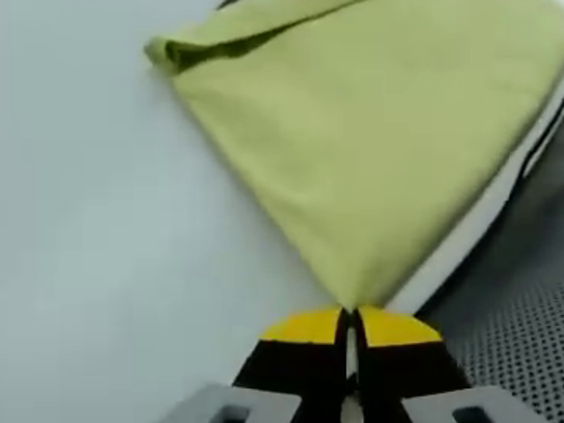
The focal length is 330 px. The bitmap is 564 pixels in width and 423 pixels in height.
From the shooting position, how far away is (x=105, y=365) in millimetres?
131

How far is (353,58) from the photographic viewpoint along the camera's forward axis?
0.572ft

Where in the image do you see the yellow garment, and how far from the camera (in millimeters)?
(373,105), 162 millimeters

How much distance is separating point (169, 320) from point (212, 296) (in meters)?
0.02

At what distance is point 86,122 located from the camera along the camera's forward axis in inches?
6.40

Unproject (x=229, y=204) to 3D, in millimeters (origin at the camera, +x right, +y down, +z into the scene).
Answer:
(-25, -3, 155)

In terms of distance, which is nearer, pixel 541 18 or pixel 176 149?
pixel 176 149

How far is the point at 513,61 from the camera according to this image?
182 millimetres

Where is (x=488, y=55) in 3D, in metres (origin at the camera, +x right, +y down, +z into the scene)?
(0.143, -0.109, 0.183)

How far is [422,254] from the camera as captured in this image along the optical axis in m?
0.14

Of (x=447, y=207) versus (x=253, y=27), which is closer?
(x=447, y=207)

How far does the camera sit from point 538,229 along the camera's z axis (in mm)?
159

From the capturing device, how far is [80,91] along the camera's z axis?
168mm

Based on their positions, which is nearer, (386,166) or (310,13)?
(386,166)

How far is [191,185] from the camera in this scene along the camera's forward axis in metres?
0.16

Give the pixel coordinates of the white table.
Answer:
(21,191)

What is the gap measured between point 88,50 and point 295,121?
15.3 cm

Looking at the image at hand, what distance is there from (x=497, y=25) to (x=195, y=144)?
0.25 metres

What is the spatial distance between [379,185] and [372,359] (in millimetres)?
84
